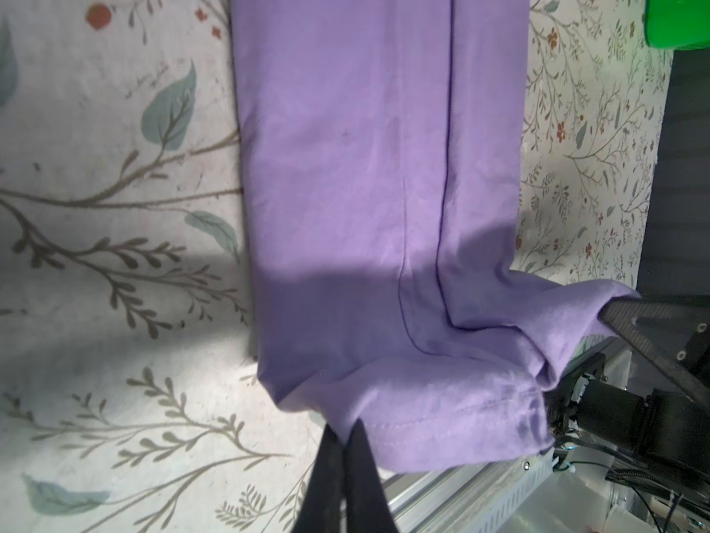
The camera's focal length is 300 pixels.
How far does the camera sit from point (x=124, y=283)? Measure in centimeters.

The range from the camera to point (x=124, y=283) is 10.6 centimeters.

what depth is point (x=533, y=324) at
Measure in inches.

Point (x=533, y=324) appears at a camera distance of 6.8 inches.

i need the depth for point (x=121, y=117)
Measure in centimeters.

Measured from the camera, point (x=121, y=117) is 9.9 centimeters away.

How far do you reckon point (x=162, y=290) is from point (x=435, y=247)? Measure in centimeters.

The actual distance between point (x=162, y=290) and point (x=435, y=247) is close to 15.0 centimeters.

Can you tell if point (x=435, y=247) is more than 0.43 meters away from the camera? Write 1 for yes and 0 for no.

0

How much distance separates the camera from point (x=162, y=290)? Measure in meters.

The distance from the camera to point (x=162, y=290) is 0.113 meters.

